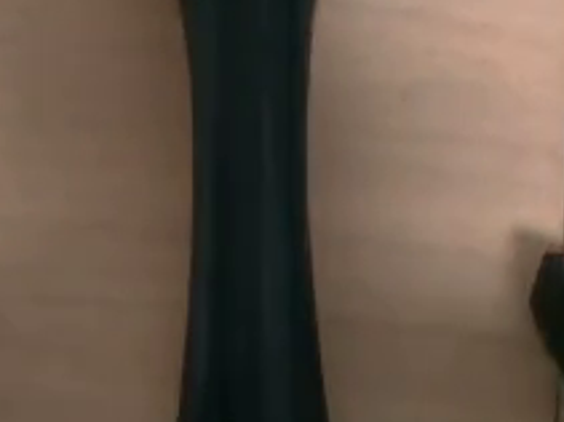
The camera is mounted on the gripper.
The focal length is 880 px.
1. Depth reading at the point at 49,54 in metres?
0.134
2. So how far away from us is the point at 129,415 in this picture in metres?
0.119
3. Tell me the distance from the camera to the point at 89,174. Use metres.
0.129
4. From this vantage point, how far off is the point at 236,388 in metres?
0.116
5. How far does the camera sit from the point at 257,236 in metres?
0.123
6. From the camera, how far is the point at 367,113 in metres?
0.139
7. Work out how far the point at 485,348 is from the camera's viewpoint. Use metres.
0.129
